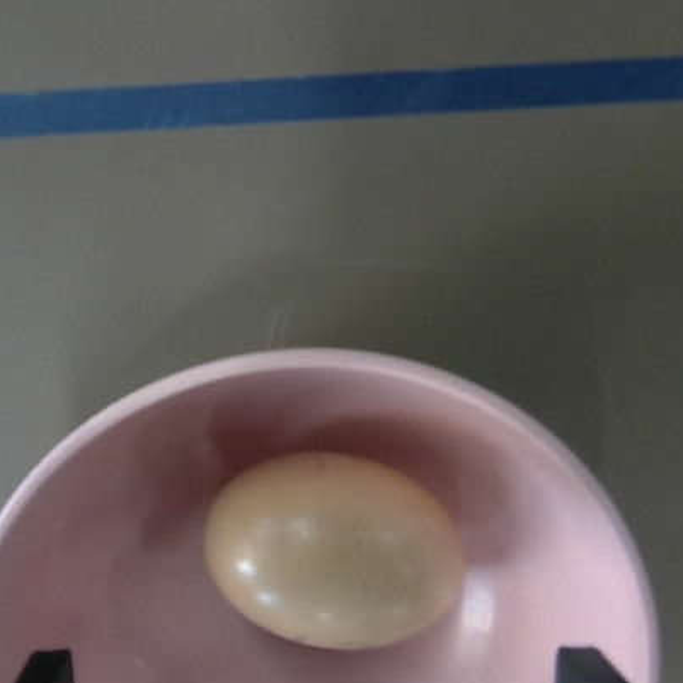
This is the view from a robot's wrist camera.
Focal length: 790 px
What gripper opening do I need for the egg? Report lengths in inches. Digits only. 2.3
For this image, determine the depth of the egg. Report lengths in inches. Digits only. 6.6
